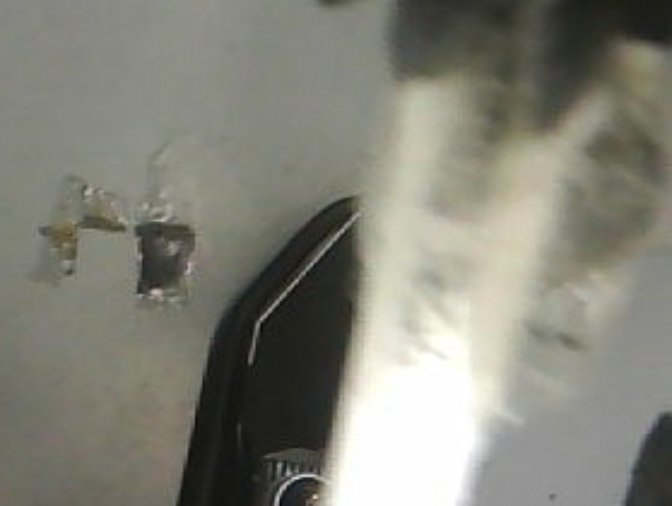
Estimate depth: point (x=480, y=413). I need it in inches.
About 5in
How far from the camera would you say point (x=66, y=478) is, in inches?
About 40in
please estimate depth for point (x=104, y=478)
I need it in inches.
About 40in
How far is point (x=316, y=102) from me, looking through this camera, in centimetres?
About 117cm
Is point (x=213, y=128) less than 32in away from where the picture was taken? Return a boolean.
False
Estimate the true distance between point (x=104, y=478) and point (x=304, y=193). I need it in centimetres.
About 33cm
